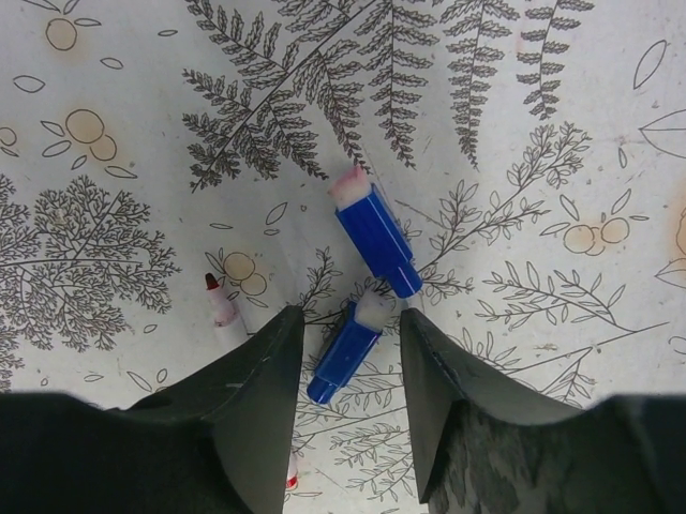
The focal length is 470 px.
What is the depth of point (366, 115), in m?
0.128
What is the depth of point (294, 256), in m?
0.145
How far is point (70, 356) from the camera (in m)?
0.164
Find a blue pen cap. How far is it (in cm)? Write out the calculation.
Pixel: (367, 218)
Edge pixels: (364, 258), (401, 235)
Size in pixels = sqrt((401 - 364)**2 + (258 - 235)**2) = 44 px
Real size ~ 1.3 cm
Distance = focal length * real size / size in pixels = 470 * 1.3 / 44 = 13.9 cm
